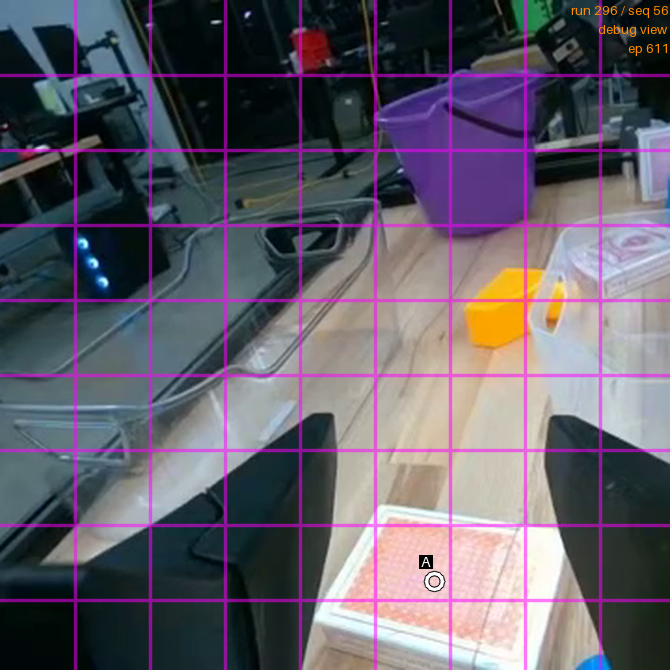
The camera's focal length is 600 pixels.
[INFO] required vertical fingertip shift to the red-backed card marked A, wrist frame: down by 5 in
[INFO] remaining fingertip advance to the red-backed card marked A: 4 in
